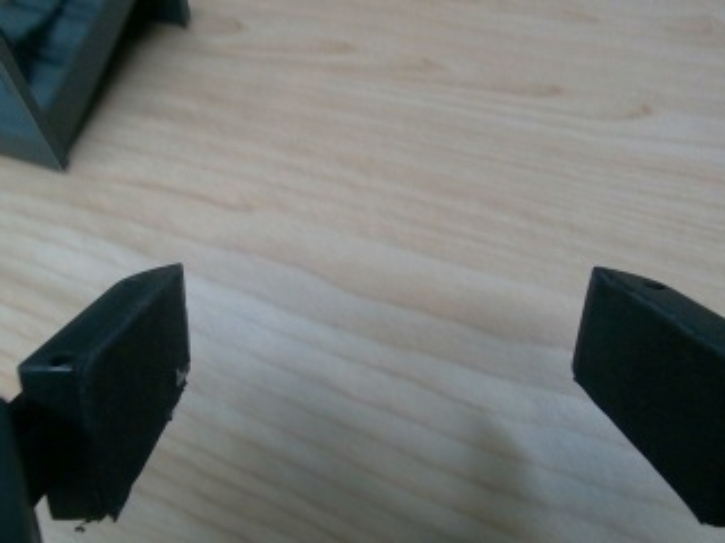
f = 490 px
farther from viewpoint the surface at (146, 109) vs the surface at (671, 437)	the surface at (146, 109)
farther from viewpoint the surface at (705, 256) vs the surface at (390, 390)	the surface at (705, 256)
farther from viewpoint the surface at (538, 369) vs the surface at (606, 397)	the surface at (538, 369)
camera depth of the surface at (105, 236)	14 centimeters
the surface at (390, 390) distance from the surface at (146, 109)	14 centimeters
the surface at (671, 437) distance from the surface at (538, 369)	6 centimeters
